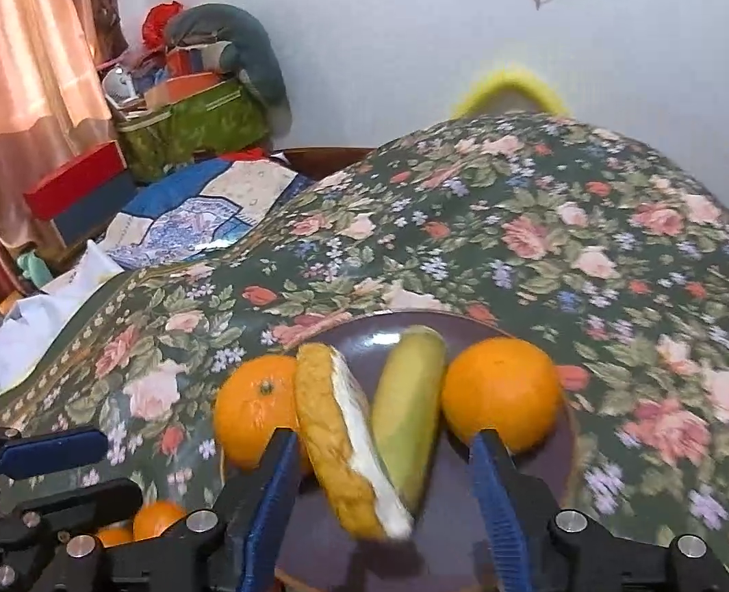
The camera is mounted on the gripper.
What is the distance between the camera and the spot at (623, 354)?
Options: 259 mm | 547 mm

259 mm

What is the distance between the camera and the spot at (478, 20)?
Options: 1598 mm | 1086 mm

1086 mm

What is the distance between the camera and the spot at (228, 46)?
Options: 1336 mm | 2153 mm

1336 mm

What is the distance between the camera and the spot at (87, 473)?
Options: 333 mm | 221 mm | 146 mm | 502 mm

221 mm

